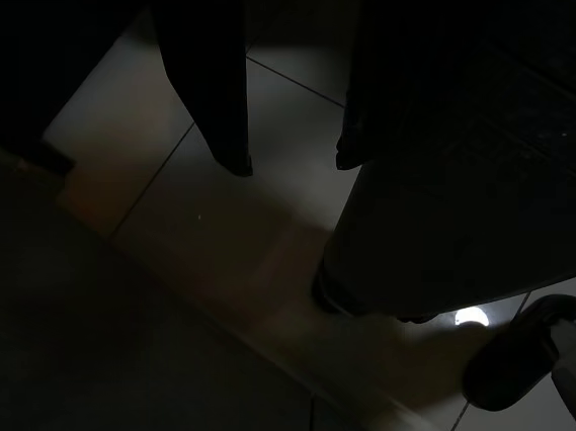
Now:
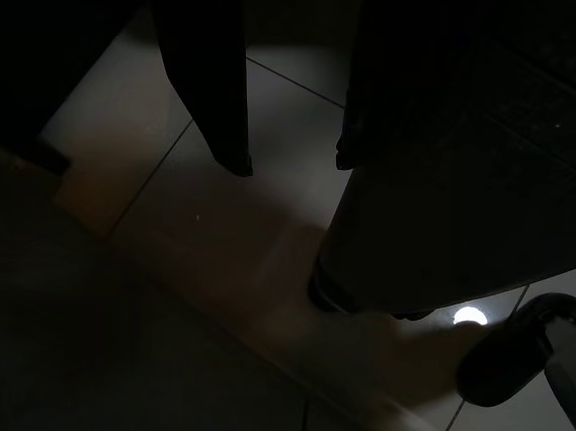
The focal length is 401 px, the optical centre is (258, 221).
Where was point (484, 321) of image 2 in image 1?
[487, 322]
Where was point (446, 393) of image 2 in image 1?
[451, 395]
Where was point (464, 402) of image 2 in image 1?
[468, 404]
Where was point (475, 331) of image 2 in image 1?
[479, 333]
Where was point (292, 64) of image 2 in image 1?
[293, 64]
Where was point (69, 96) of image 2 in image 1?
[71, 98]
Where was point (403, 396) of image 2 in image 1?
[407, 398]
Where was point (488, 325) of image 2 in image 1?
[492, 327]
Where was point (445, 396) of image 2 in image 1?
[450, 398]
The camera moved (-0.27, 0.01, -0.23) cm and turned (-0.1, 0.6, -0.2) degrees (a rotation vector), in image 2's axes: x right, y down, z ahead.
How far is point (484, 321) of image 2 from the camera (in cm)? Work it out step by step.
Same point in image 1: (487, 322)
Lens distortion: small
Without the rotation = (487, 322) rotated by (0.1, -0.6, 0.2) degrees = (481, 321)
Disparity in x = 481 − 484 = -3 px, too small to triangulate
Depth ≈ 54.4 cm
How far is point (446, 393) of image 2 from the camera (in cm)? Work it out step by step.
Same point in image 1: (451, 395)
Lens distortion: small
Without the rotation = (451, 395) rotated by (0.1, -0.6, 0.2) degrees = (445, 394)
Disparity in x = 445 − 446 = -1 px, too small to triangulate
Depth ≈ 53.2 cm
